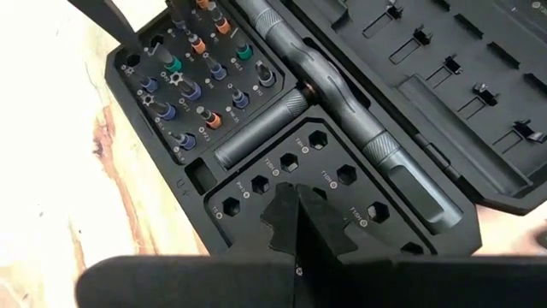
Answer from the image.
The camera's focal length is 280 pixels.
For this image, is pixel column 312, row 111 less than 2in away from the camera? Nope.
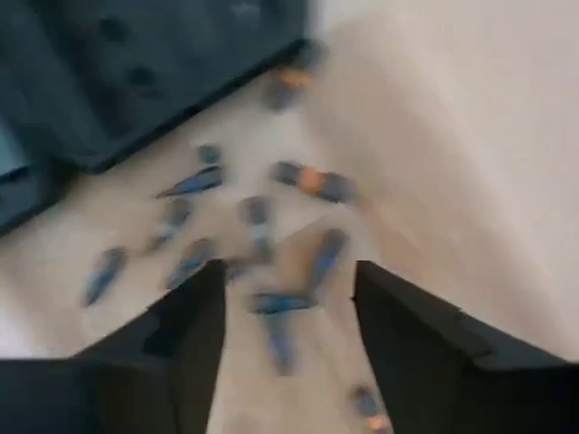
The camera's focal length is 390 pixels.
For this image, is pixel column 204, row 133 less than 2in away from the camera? Nope.
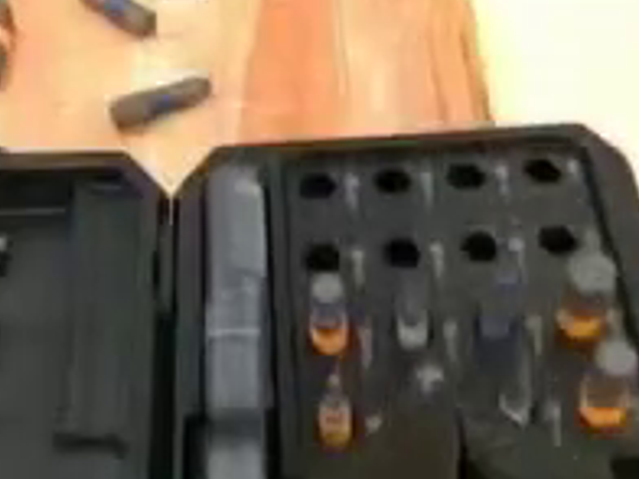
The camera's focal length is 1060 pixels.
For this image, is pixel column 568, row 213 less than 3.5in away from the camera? Nope.
